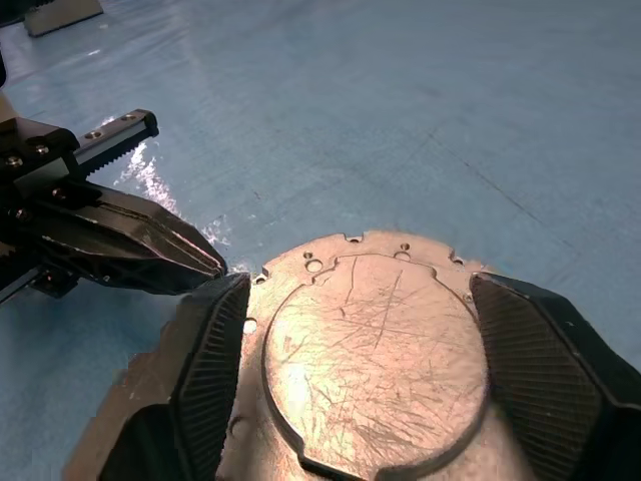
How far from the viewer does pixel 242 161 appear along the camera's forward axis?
0.25 meters

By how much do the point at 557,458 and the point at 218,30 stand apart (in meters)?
0.49

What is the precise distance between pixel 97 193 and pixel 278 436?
10.8cm

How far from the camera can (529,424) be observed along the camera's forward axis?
0.08 m

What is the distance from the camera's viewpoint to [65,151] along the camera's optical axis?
0.479 feet

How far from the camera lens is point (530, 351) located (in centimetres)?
7.7

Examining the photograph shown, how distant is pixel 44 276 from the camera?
6.02 inches

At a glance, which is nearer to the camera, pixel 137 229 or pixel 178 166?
pixel 137 229

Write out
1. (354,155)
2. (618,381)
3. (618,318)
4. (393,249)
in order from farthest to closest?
(354,155), (618,318), (393,249), (618,381)

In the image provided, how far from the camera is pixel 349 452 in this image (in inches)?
3.17

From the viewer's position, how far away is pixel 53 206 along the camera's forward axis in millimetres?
135

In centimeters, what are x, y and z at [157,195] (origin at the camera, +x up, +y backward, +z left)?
(2.8, -23.8, 9.6)

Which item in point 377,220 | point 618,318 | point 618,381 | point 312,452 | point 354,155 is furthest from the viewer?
point 354,155

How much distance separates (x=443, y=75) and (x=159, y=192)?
213 mm

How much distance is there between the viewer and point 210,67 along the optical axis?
0.37 m

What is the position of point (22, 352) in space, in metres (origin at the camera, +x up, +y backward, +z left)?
(-0.049, -0.173, 0.131)

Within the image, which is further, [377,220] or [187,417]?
[377,220]

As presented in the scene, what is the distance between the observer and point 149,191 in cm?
24.3

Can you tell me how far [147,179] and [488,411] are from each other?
0.24 metres

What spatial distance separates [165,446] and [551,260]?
0.526 feet

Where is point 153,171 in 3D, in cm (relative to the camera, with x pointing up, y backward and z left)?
(4.7, -25.9, 10.7)

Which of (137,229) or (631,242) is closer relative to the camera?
(137,229)

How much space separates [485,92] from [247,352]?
0.783 ft
